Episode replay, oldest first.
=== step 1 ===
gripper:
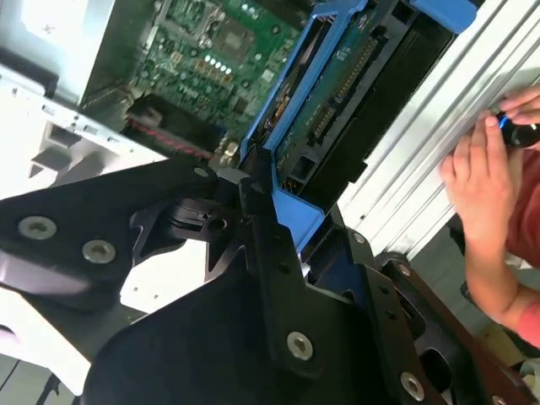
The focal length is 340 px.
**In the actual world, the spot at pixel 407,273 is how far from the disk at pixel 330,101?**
about 7.0 cm

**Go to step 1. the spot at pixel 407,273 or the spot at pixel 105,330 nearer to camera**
the spot at pixel 105,330

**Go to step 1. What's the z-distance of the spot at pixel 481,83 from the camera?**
about 47.2 cm

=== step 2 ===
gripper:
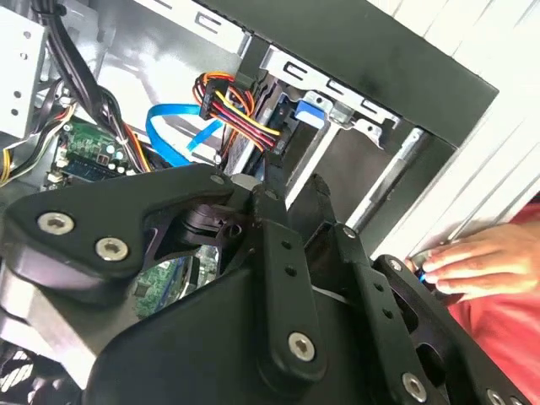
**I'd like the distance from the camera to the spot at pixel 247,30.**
about 15.9 cm

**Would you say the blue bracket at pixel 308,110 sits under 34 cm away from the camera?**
yes

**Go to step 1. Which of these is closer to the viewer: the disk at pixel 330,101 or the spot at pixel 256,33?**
the disk at pixel 330,101

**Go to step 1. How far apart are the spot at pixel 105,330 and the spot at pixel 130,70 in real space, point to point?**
about 41.8 cm

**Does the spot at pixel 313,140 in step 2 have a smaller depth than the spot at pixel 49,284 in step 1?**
no

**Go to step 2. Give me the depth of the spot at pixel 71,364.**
about 6.6 cm

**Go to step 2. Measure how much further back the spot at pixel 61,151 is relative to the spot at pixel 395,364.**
about 26.0 cm

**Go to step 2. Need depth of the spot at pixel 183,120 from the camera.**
about 34.6 cm

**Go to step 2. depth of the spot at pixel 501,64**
about 34.3 cm

